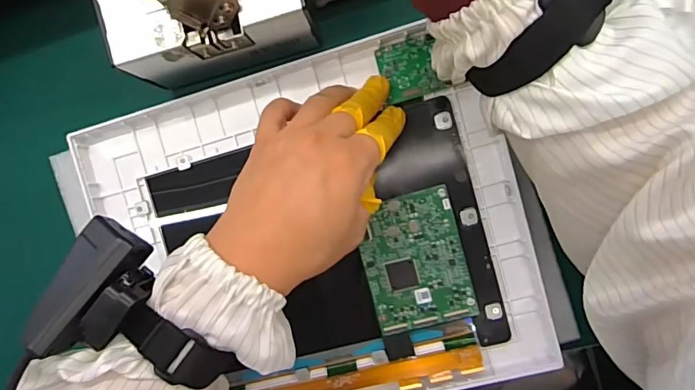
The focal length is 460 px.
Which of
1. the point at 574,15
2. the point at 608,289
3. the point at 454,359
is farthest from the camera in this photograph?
the point at 454,359

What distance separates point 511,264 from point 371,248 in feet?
0.33

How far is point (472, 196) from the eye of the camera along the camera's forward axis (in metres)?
0.33

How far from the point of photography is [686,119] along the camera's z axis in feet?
0.75

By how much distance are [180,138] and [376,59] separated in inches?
6.23

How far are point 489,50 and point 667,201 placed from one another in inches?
4.52

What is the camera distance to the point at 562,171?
25.2 centimetres

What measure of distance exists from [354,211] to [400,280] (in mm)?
92

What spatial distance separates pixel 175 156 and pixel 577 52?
27.4 centimetres

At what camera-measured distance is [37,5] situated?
0.42 m

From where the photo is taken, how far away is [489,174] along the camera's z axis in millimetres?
336

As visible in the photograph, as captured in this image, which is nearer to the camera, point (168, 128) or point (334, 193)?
point (334, 193)

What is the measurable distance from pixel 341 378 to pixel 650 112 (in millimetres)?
255

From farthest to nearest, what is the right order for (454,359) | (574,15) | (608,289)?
1. (454,359)
2. (608,289)
3. (574,15)

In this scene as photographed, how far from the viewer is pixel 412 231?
0.33m

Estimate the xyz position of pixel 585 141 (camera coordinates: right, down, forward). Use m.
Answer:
(0.118, -0.026, 0.239)

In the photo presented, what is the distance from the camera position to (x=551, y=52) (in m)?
0.23

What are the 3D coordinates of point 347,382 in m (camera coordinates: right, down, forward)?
(0.000, 0.140, 0.336)

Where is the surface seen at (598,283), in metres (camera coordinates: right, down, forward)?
(0.144, 0.052, 0.271)

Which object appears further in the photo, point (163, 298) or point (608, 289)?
point (608, 289)

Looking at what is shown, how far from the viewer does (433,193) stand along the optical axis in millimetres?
329

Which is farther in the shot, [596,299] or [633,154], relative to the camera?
[596,299]

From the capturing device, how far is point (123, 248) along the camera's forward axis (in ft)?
0.72
